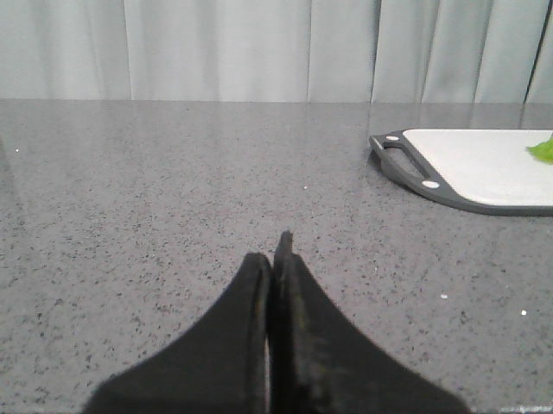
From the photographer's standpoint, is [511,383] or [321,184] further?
[321,184]

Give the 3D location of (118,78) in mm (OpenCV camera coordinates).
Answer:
(-275, -189, 740)

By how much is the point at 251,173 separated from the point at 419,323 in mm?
249

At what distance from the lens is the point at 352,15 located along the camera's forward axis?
70.7cm

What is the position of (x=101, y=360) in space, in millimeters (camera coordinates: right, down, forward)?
(-85, 84, 208)

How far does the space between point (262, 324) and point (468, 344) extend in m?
0.173

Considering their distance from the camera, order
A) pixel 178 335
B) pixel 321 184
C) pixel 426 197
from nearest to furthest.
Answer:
pixel 178 335 < pixel 426 197 < pixel 321 184

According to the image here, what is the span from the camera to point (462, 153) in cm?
48.8

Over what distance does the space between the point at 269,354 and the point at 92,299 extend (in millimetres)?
174

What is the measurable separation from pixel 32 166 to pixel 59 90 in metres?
0.344

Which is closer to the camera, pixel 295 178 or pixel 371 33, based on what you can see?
pixel 295 178

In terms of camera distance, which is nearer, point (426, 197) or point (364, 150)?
point (426, 197)

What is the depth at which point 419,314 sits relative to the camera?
24.1cm

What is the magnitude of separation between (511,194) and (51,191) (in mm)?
418

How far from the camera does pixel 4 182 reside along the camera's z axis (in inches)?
16.30

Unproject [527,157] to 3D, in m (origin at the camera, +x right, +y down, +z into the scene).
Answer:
(0.278, -0.034, 0.474)

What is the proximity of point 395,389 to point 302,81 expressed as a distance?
2.369 ft

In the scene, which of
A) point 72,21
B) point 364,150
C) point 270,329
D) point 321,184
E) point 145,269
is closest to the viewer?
point 270,329

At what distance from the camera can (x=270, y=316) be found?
0.358 ft

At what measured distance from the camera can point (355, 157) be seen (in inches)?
19.37

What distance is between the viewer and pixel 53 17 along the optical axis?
2.284 feet

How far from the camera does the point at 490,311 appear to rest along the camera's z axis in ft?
0.799

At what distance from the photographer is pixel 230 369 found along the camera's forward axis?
63 millimetres
